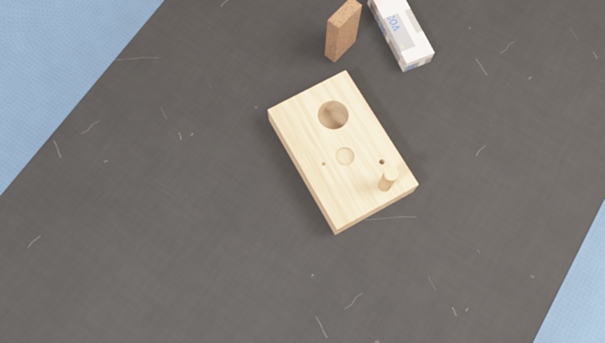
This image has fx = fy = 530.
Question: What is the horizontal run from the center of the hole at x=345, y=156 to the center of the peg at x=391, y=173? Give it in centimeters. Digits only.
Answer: 5.5

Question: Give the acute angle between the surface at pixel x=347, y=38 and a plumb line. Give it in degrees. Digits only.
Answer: 0

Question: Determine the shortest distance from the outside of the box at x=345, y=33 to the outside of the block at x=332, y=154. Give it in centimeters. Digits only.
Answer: 2.9

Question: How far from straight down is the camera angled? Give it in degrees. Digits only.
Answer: 17

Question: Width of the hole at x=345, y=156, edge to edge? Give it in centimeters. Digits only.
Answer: 2.2

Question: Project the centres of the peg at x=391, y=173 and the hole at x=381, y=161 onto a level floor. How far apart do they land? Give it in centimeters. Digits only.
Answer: 2.8

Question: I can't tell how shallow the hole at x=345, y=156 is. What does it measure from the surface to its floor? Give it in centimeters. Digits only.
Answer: 0.5

